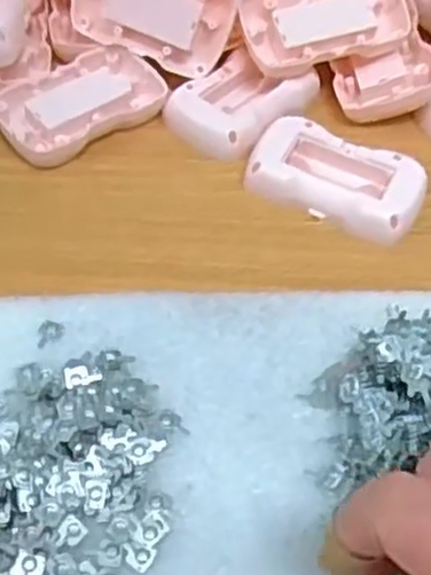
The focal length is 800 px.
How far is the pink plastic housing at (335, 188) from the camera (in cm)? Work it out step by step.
Endpoints: (254, 147), (420, 210)
True size ≈ 8.9 cm
Apparent size = √((420 − 254)² + (210 − 147)²) = 178 px
Distance from the camera = focal length × true size ÷ apparent size = 800 × 8.9 ÷ 178 = 40.0 cm
